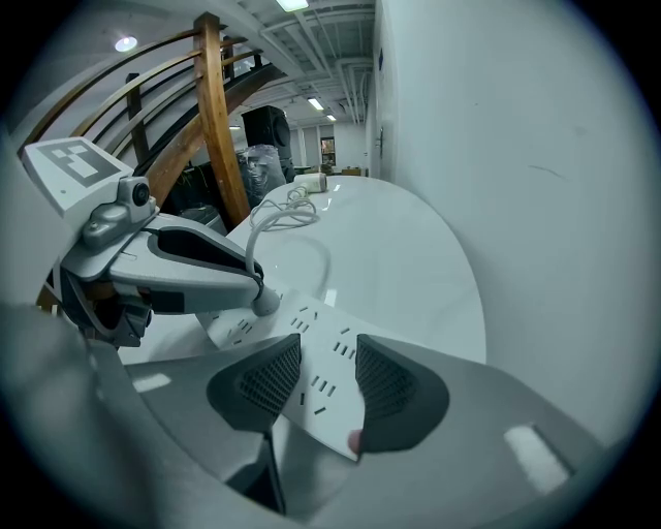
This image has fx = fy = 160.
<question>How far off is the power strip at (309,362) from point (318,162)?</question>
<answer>Taking depth into account, point (318,162) and the power strip at (309,362) are 592.2 cm apart.</answer>
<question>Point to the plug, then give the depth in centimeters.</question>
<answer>(268,301), 13.7 cm</answer>
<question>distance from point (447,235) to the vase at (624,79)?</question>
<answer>There isn't a vase in this view.</answer>
